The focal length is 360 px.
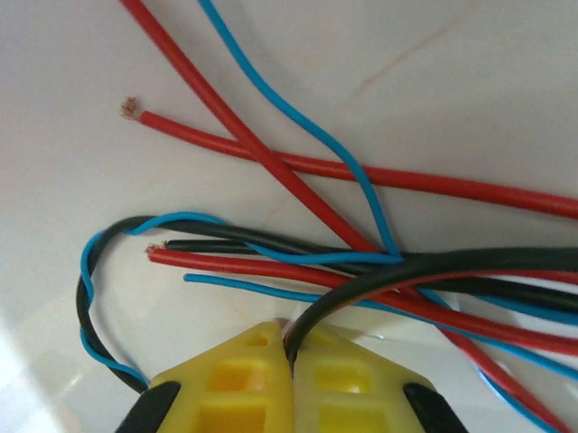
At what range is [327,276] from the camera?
8.0 cm

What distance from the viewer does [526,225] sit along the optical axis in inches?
2.49

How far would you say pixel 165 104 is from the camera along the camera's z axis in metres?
0.078

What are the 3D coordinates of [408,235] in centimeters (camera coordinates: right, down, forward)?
(2.5, 0.4, 7.2)

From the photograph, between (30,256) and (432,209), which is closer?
(432,209)

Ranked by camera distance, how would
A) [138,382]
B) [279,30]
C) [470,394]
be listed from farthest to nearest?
[138,382] → [470,394] → [279,30]

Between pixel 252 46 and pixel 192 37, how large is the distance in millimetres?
13

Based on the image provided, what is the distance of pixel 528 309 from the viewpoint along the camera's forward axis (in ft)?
0.212

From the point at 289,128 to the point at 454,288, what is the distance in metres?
0.045

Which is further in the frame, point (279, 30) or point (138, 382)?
point (138, 382)

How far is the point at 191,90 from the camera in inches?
2.92

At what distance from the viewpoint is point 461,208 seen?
0.066m

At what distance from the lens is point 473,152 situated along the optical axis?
0.061m

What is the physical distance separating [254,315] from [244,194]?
0.119 feet

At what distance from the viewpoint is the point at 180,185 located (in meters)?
0.086

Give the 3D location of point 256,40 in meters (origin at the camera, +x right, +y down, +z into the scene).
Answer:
(-0.006, -0.033, 0.065)

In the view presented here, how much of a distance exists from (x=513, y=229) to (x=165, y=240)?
8.1cm
